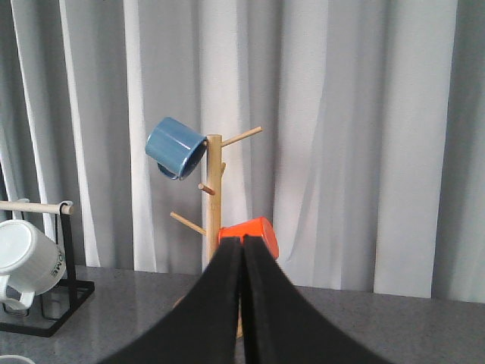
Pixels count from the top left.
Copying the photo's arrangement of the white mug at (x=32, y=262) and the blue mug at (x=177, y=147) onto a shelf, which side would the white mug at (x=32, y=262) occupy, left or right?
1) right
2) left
2
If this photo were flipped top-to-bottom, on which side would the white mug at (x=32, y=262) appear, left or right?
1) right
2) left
2
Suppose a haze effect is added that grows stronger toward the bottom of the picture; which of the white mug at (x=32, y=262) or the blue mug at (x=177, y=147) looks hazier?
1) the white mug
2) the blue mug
1
